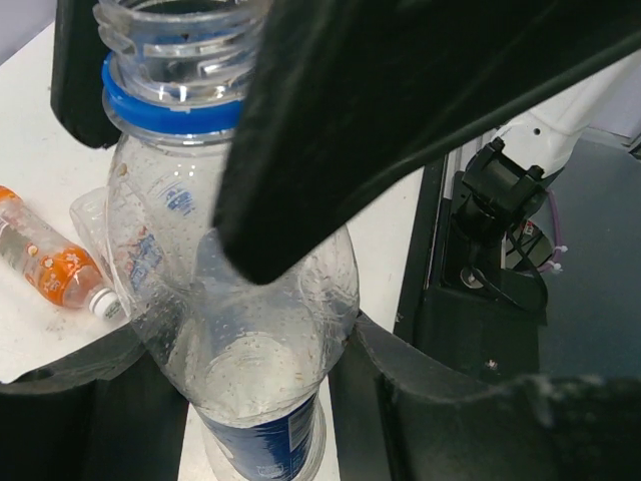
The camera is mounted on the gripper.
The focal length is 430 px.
Comparing the spot at 294,59 and the spot at 583,176, the more distant object is the spot at 583,176.
From the spot at 36,182 to the spot at 627,40 it is 635 millimeters.
The image puts the spot at 36,182 at a depth of 539 millimeters.
The 3D distance between the spot at 420,39 and the spot at 294,59 comes to 15 millimeters.
The camera sees the spot at 420,39 at a depth of 50 millimeters.
The range from the camera to the spot at 66,217 is 516 millimeters.
From the lens, the spot at 627,40 is about 66 millimeters away.
